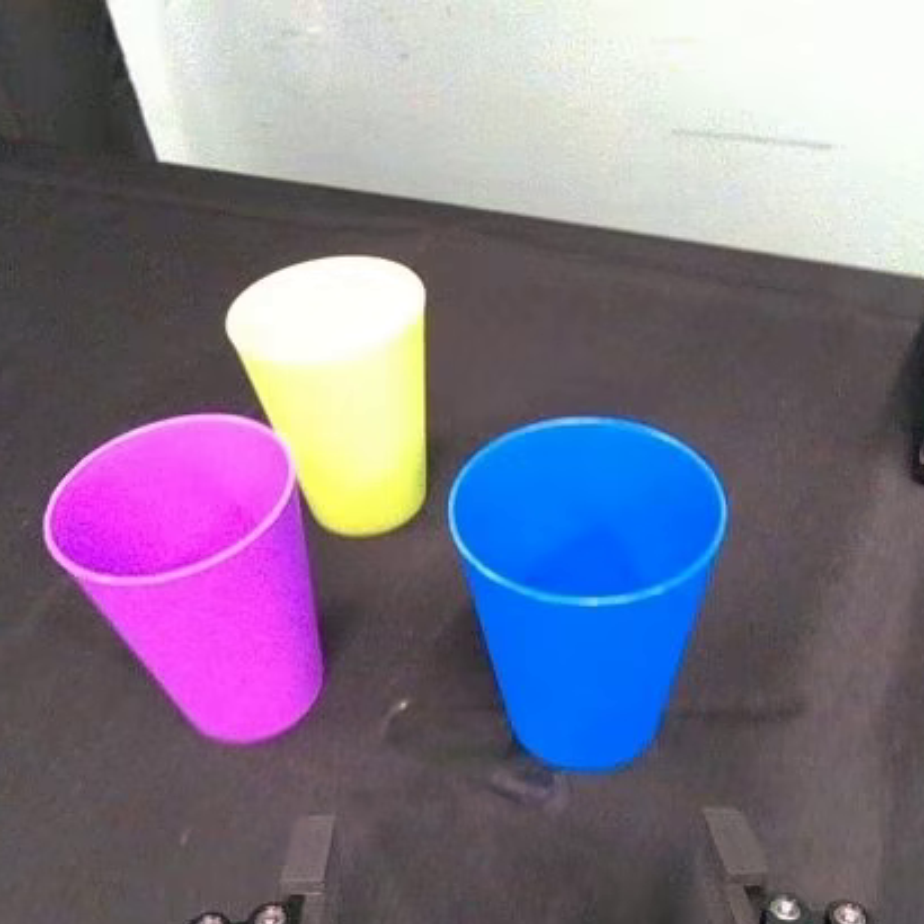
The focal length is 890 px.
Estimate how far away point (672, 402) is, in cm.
36.3
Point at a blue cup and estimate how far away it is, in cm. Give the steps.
Position in the image: (584, 519)
Endpoints: (559, 421), (655, 733)
Size in pixels = √((655 - 559)² + (733 - 421)²) = 326 px
Actual size ≈ 8.8 cm
Distance from the camera = focal length × actual size / size in pixels = 890 × 8.8 / 326 = 24.0 cm
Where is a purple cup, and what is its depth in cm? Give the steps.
Position in the image: (174, 523)
Endpoints: (118, 438), (321, 683)
Size in pixels = √((321 - 118)² + (683 - 438)²) = 318 px
Actual size ≈ 9.1 cm
Distance from the camera = focal length × actual size / size in pixels = 890 × 9.1 / 318 = 25.5 cm
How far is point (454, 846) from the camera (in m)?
0.23
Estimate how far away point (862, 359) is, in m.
0.37
